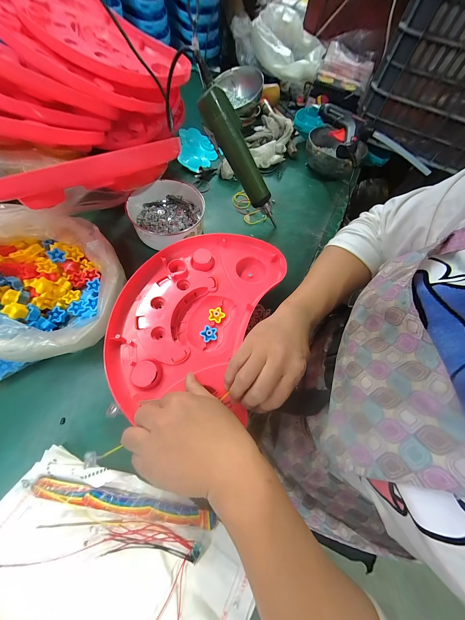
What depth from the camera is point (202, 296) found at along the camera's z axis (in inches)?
14.21

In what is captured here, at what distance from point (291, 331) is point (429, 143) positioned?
1.979 feet

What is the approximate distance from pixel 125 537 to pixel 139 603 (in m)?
0.06

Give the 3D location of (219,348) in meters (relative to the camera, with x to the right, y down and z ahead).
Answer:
(-0.020, 0.060, 0.320)

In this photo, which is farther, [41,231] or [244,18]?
[244,18]

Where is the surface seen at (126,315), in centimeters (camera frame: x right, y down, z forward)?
(-16.3, 0.8, 31.8)

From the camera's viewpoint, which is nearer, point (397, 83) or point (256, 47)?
point (397, 83)

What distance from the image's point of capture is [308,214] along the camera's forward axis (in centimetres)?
50.6

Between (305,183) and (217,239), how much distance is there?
337 millimetres

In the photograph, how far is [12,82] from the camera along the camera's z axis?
0.29 metres

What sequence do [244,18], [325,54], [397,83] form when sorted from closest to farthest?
[397,83] → [244,18] → [325,54]

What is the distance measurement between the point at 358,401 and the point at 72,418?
0.35 metres

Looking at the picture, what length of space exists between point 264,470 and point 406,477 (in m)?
0.10

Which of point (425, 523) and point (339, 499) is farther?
point (339, 499)

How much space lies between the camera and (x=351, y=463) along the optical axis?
0.18 meters

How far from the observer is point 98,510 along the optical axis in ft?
0.78

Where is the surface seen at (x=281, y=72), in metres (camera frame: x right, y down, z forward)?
(0.137, -0.667, 0.582)

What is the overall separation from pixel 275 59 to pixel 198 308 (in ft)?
2.34

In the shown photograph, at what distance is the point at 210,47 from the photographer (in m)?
0.57

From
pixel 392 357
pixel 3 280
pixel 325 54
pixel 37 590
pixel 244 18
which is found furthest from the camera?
pixel 325 54

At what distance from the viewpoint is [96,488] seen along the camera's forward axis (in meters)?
0.24

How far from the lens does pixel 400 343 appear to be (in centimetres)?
18.0

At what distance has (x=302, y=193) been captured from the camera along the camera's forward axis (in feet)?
1.75
